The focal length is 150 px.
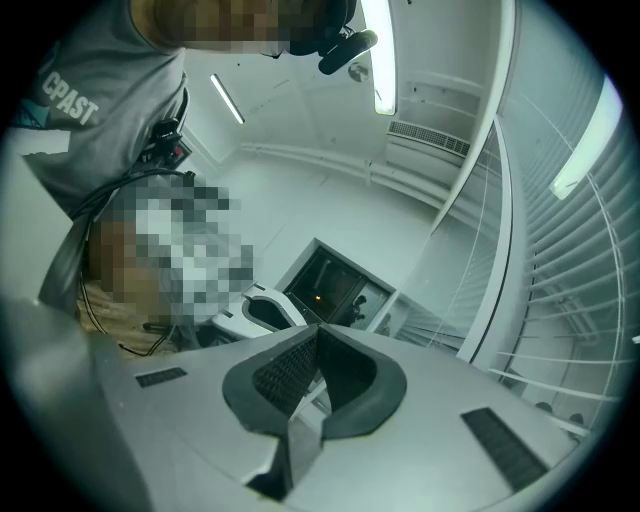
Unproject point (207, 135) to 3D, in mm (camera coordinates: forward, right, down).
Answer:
(2798, -2948, -3066)

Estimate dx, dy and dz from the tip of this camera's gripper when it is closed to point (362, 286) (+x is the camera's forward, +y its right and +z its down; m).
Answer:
(1.830, 0.570, 0.400)

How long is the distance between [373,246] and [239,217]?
2.46m

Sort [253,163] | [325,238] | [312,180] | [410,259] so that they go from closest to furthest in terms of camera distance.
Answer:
[410,259]
[325,238]
[312,180]
[253,163]

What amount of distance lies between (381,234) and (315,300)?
49.41 inches

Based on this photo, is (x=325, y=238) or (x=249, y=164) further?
(x=249, y=164)

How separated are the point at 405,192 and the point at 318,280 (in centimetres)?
164.1

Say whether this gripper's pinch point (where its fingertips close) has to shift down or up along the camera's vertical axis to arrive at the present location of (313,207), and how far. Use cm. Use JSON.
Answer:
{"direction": "up", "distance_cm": 76.1}

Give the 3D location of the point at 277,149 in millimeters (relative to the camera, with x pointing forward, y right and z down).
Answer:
(2628, -854, -2066)

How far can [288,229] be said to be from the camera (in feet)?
7.46

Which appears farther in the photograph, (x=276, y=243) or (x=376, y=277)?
(x=276, y=243)

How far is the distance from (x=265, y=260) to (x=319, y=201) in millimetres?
1238

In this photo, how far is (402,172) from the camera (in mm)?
1510

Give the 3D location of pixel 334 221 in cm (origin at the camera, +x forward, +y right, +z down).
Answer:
(211.4, 20.5, -44.1)

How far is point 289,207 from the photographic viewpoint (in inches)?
96.64

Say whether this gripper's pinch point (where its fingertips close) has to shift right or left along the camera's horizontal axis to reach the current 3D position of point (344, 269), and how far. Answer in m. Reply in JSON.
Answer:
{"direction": "right", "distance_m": 0.348}

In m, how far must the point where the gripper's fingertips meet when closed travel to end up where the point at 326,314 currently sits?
1.99

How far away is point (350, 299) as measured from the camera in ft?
6.30

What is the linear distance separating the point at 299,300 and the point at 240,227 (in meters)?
1.71

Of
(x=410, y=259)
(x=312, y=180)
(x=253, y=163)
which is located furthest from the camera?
(x=253, y=163)

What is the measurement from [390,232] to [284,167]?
2.57m

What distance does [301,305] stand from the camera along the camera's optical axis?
2.05 metres

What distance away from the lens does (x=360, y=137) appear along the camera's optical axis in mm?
2019

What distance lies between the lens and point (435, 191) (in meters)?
1.34

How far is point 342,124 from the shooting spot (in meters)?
2.00

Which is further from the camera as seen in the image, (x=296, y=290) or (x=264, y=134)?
(x=264, y=134)

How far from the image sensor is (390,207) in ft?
6.39
